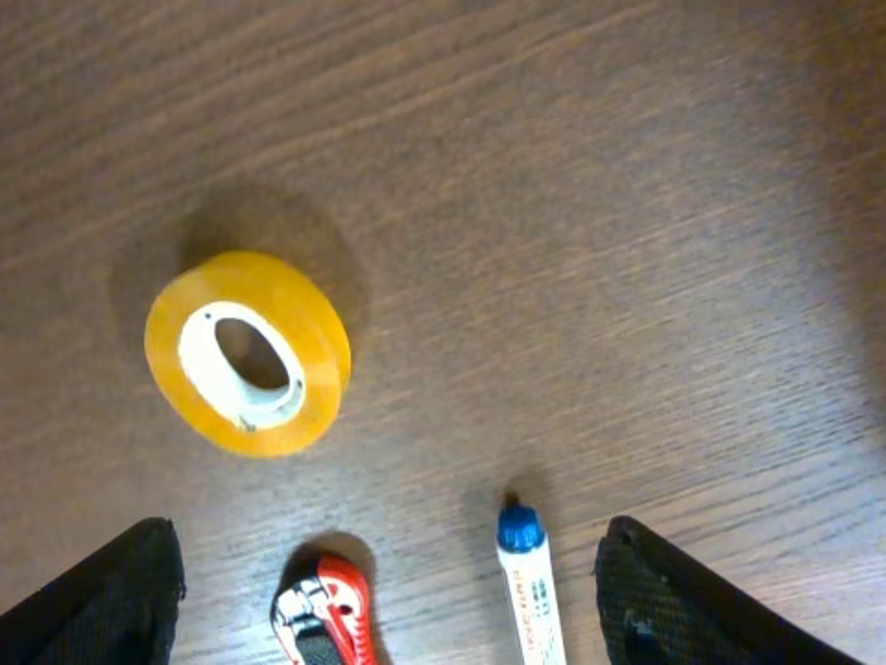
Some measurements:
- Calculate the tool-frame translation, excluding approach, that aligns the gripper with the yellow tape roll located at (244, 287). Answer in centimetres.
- Left by 3.9 cm / up by 1.4 cm.
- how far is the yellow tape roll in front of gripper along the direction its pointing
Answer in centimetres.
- Approximately 7.5 cm.
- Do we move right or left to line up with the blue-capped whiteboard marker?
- Right.
